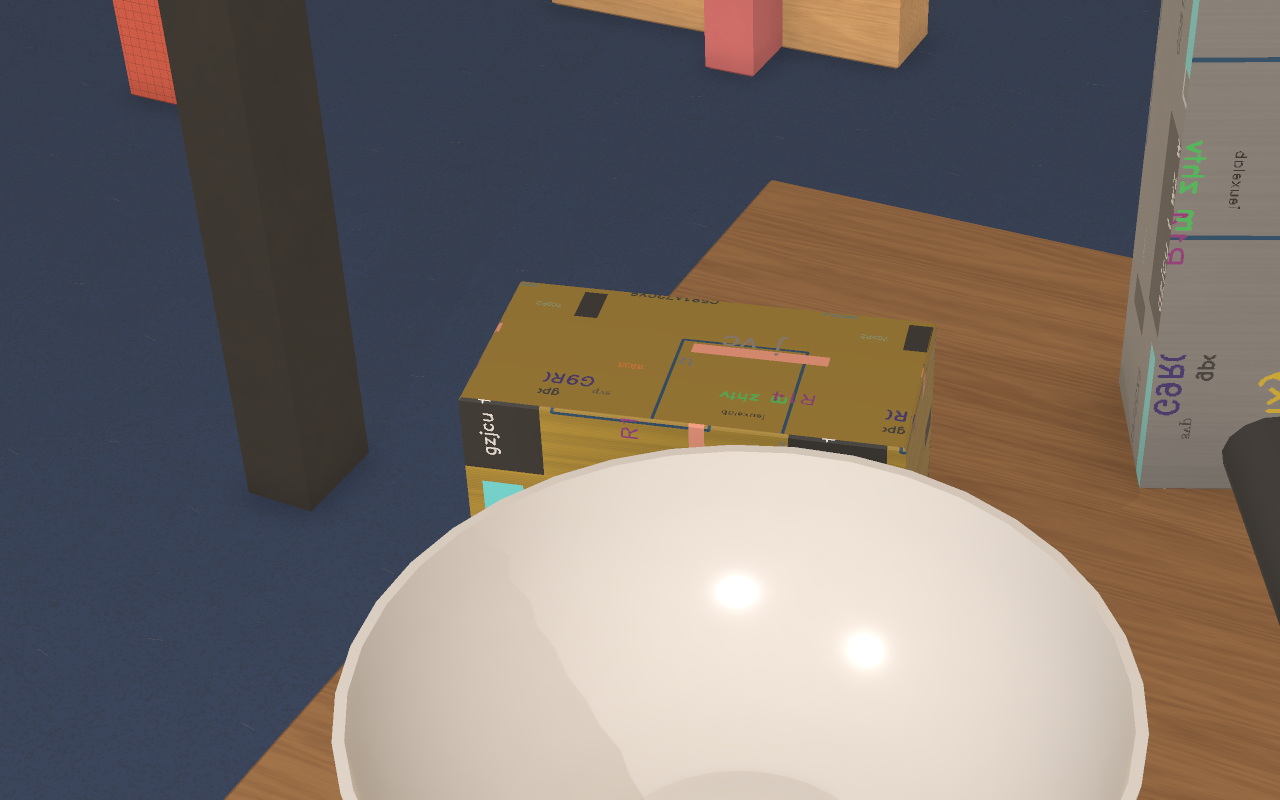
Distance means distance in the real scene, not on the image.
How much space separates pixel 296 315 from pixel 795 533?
1.351 metres

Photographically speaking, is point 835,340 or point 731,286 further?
point 731,286

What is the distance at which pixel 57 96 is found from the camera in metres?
2.718

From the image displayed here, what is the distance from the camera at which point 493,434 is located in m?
0.629

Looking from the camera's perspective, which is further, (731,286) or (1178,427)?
(731,286)

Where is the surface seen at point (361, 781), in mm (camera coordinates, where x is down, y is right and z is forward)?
(93, -68, 522)

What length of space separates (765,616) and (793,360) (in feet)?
0.254

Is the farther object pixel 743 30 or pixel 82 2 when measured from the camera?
pixel 82 2

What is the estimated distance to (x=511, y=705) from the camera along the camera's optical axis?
58.6cm

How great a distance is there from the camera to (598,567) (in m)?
0.603

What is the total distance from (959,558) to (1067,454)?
139 millimetres

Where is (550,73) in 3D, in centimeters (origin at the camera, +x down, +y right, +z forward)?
(-41.2, -11.3, 271.6)

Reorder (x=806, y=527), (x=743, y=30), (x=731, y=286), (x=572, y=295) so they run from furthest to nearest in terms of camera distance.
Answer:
(x=743, y=30), (x=731, y=286), (x=572, y=295), (x=806, y=527)

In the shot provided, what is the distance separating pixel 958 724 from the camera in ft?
1.903

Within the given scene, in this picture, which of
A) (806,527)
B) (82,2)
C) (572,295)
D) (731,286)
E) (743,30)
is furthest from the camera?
(82,2)

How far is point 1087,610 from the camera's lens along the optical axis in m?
0.544

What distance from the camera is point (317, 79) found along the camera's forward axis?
272.8 centimetres

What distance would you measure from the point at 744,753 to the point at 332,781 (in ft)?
0.378

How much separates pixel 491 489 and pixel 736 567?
0.081 meters

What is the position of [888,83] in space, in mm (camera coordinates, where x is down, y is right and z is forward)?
(-391, 307, 2659)

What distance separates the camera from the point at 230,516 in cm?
201.4

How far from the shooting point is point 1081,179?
245.3cm

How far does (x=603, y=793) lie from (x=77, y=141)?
218.4cm
